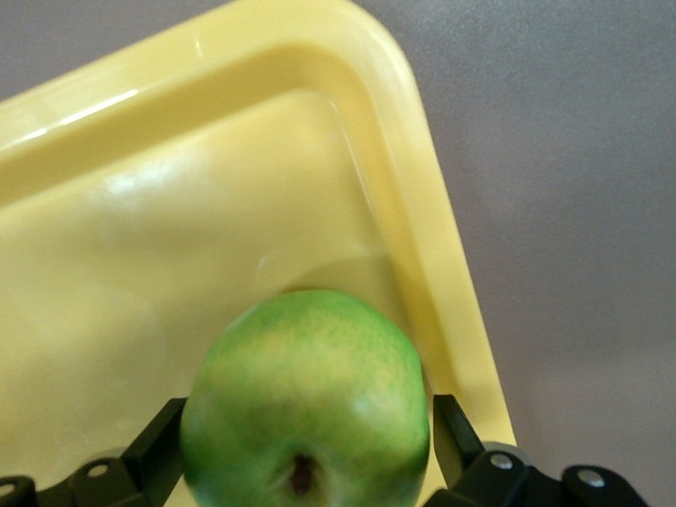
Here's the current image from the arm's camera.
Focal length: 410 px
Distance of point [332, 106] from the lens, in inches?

It's 5 in away.

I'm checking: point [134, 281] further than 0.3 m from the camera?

No

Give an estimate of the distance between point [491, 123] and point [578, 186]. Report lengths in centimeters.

The distance is about 4 cm.

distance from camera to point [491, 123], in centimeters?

That's 15 cm.

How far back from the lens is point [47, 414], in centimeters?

19 cm.

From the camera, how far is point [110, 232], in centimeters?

16 cm from the camera.

